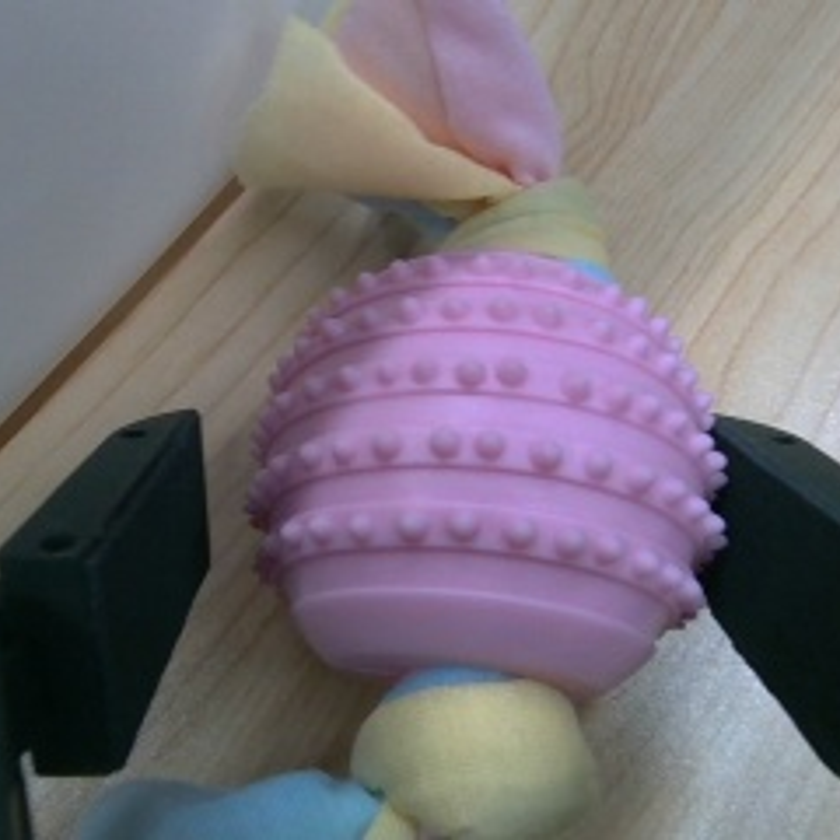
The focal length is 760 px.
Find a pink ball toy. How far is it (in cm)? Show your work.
Position in the image: (491, 477)
Endpoints: (471, 662), (514, 255)
Size in pixels = √((514 − 471)² + (662 − 255)²) = 409 px
Real size ≈ 3.9 cm
Distance from the camera = focal length × real size ÷ size in pixels = 760 × 3.9 ÷ 409 = 7.2 cm
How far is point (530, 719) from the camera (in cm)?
7.1
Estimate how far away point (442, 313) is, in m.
0.073
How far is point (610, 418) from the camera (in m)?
0.070
